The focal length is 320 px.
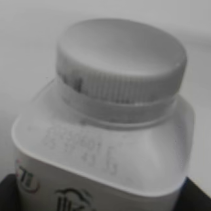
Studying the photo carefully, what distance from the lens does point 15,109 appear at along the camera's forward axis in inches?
10.02

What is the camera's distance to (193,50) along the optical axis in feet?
1.247

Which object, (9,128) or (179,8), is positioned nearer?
(9,128)

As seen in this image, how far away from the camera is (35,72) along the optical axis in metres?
0.305

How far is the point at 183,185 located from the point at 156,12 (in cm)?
41.6

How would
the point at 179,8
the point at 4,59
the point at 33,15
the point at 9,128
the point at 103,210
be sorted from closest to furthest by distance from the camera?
1. the point at 103,210
2. the point at 9,128
3. the point at 4,59
4. the point at 33,15
5. the point at 179,8

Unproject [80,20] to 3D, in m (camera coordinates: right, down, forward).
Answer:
(-0.034, -0.115, 0.432)

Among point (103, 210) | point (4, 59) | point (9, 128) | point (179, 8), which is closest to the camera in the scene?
point (103, 210)

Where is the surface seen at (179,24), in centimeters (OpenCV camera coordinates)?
(10.2, -11.1, 45.1)

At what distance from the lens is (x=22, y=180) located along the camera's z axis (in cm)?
9.5

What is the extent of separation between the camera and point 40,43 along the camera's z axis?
0.359 metres

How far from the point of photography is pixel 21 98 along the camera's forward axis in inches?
10.52

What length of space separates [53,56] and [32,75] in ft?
0.150

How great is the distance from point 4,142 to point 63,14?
10.57 inches

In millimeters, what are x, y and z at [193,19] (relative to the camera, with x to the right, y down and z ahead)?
(126, -124, 471)

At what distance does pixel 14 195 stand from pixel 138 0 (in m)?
0.478

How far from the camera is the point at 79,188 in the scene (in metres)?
0.087

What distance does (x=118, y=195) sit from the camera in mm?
86

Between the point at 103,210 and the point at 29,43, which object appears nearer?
the point at 103,210

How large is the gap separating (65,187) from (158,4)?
18.70 inches

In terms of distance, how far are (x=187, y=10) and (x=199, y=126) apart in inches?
11.69

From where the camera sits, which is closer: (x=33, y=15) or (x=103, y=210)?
(x=103, y=210)

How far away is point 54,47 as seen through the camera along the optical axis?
13.97 inches
